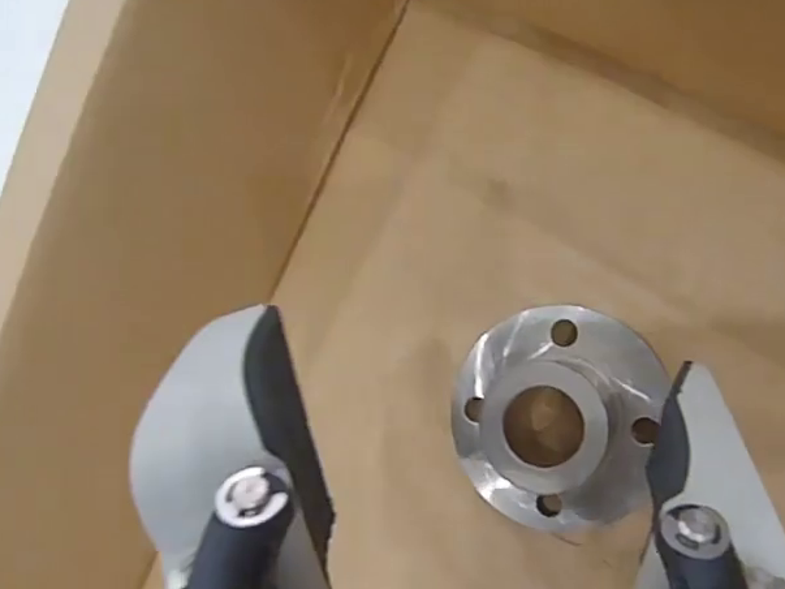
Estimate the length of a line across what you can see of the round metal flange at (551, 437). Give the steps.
Real span ≈ 5.6 cm
Edges: (535, 526), (577, 306)
Span in the image = √((577 − 535)² + (526 − 306)²) = 224 px
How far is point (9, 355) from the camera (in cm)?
14.6
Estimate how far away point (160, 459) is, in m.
0.086
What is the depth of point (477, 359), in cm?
16.1
